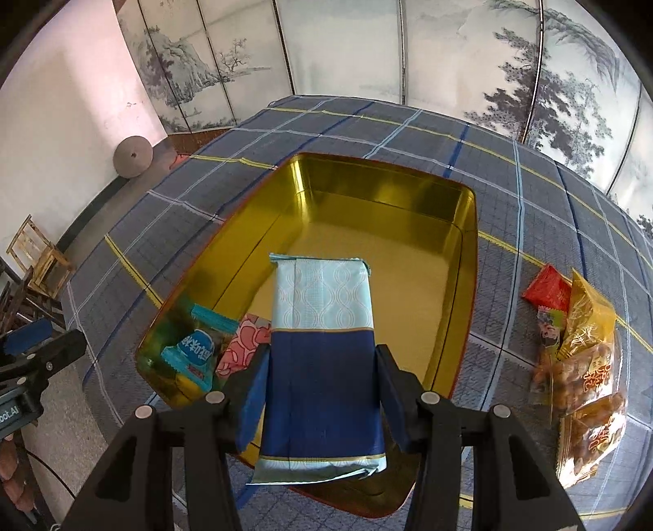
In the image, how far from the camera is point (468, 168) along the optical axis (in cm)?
26.9

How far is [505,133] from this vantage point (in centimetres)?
59.9

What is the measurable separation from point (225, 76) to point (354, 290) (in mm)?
1478

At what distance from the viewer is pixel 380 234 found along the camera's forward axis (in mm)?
216

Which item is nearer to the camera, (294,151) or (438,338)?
(438,338)

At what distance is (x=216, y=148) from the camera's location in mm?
382

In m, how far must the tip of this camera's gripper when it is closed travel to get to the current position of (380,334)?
0.056

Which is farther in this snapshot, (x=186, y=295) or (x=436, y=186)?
(x=436, y=186)

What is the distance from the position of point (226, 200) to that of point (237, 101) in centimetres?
125.8

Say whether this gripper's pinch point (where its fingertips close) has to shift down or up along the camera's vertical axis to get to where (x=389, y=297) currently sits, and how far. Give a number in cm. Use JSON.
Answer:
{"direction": "up", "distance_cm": 2.6}

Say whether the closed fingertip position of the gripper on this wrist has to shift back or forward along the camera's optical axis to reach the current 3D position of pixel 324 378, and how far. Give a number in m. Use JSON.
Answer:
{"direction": "back", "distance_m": 0.028}

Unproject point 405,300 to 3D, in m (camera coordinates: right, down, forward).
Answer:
(0.063, 0.013, 0.180)

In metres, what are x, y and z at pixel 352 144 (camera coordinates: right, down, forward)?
(0.043, -0.197, 0.319)

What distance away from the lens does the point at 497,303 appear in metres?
0.166

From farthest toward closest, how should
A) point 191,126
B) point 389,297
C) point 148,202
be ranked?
point 191,126, point 148,202, point 389,297

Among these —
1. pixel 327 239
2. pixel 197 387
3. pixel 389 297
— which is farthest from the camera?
pixel 327 239

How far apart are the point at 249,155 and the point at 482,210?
1.070 feet

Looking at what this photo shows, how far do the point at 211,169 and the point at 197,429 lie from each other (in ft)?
1.239

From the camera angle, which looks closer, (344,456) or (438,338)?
(344,456)

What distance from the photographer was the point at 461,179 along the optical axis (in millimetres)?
255

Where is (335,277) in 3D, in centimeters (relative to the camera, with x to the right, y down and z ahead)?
(0.7, -0.3, 13.4)

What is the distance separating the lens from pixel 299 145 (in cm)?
33.4

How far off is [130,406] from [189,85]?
175.4cm

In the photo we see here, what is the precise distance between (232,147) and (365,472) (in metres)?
0.460

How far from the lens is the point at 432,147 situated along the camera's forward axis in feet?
0.993

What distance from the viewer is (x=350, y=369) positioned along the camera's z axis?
0.104 m

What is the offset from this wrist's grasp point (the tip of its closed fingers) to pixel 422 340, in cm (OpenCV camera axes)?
(6.9, 0.3, 3.2)
